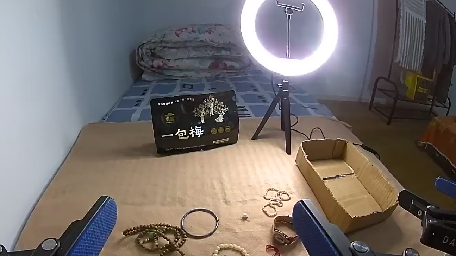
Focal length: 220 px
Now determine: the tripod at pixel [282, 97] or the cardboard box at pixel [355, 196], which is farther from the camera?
the tripod
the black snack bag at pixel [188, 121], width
roughly 15.0 centimeters
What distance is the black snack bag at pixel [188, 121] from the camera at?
roughly 57.3 centimeters
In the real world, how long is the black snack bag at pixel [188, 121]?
roughly 23.6 centimeters
